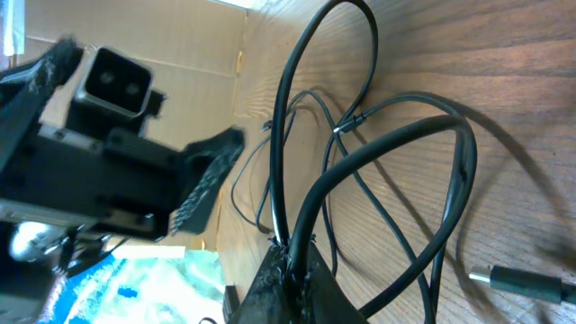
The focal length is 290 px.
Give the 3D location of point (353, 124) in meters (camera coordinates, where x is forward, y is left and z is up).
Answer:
(0.255, -0.059, 0.031)

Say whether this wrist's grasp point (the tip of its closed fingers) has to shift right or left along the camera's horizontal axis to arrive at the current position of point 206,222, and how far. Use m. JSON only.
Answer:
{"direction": "left", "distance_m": 0.051}

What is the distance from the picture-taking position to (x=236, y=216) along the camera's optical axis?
720mm

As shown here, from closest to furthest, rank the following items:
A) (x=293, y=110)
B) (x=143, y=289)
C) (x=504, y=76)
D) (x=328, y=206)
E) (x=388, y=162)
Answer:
(x=504, y=76), (x=388, y=162), (x=328, y=206), (x=293, y=110), (x=143, y=289)

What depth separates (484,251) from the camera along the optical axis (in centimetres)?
13.8

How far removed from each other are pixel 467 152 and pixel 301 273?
0.118 metres

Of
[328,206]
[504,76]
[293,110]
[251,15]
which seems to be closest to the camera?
[504,76]

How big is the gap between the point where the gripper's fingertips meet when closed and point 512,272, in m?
0.100

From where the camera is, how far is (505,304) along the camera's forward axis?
12.7cm

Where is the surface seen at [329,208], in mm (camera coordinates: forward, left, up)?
(285, -43, -47)

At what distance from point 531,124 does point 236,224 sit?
0.649 m

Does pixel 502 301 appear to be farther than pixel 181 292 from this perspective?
No

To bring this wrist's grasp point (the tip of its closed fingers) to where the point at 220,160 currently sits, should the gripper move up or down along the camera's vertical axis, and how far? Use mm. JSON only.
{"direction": "up", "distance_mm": 35}

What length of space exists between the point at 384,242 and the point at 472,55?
0.128m

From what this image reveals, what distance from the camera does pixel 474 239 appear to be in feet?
0.469

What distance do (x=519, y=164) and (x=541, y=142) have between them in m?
0.012

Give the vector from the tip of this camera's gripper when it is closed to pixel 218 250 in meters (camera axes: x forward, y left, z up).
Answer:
(0.859, 0.219, -0.260)

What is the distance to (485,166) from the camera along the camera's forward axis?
5.58 inches

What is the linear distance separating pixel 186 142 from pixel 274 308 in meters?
0.925

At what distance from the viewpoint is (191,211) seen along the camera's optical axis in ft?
0.608

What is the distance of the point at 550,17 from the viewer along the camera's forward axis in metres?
0.123

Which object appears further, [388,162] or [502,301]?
[388,162]

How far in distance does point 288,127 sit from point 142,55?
0.658m

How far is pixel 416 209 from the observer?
0.594ft

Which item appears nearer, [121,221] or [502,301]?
[502,301]

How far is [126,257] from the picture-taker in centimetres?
93.3

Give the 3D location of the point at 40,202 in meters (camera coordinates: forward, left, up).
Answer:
(0.150, 0.127, -0.022)
